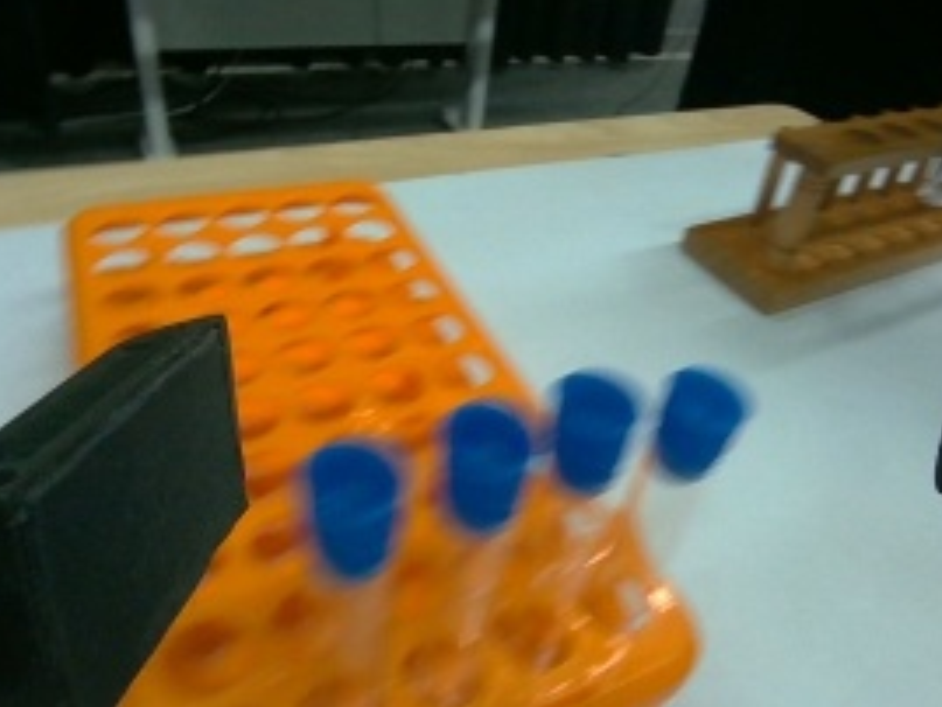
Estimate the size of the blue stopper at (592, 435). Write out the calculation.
Real size ≈ 2.1 cm
Opposite edges: (584, 491), (602, 377)
Size in pixels = sqrt((602 - 584)^2 + (491 - 377)^2) = 115 px
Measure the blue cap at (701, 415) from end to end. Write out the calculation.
Real size ≈ 2.2 cm
Opposite edges: (676, 478), (718, 374)
Size in pixels = sqrt((718 - 676)^2 + (478 - 374)^2) = 112 px
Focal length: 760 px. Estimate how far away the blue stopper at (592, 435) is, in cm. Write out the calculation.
Depth = focal length * real size / size in pixels = 760 * 2.1 / 115 = 13.9 cm
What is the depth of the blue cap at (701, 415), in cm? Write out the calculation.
Depth = focal length * real size / size in pixels = 760 * 2.2 / 112 = 14.9 cm
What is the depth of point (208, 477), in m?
0.083
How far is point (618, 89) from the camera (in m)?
2.500
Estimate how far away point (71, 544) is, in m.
0.061
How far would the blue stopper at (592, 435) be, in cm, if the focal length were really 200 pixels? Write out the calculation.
Depth = focal length * real size / size in pixels = 200 * 2.1 / 115 = 3.7 cm
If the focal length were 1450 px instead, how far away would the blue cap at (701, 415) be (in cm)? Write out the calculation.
Depth = focal length * real size / size in pixels = 1450 * 2.2 / 112 = 28.5 cm
